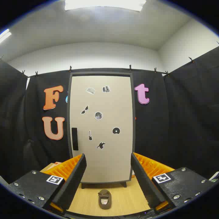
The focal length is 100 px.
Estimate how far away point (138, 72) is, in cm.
115.9
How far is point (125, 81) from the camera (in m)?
0.545
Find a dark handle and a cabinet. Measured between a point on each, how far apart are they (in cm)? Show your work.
Dark handle: at (75, 138), depth ≈ 48.9 cm
Cabinet: at (101, 128), depth ≈ 51.9 cm
Offset in the image plane ≈ 15.2 cm
Depth offset = 51.9 - 48.9 = 3.0 cm
Total distance = sqrt(offset in the image plane^2 + depth offset^2) = sqrt(15.2^2 + 3.0^2) = 15.5 cm
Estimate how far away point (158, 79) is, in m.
1.104
